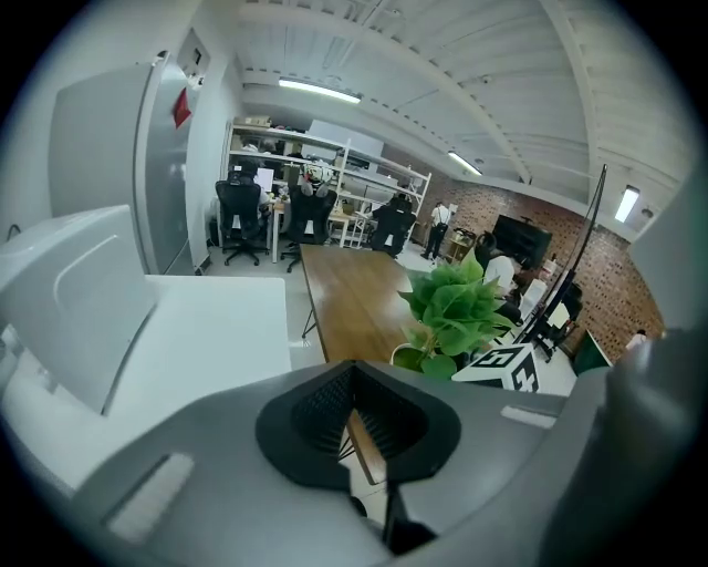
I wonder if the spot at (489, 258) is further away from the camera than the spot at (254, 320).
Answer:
Yes
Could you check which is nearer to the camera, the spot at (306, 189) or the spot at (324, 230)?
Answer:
spot at (306, 189)
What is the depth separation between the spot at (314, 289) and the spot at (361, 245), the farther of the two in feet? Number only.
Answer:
8.5
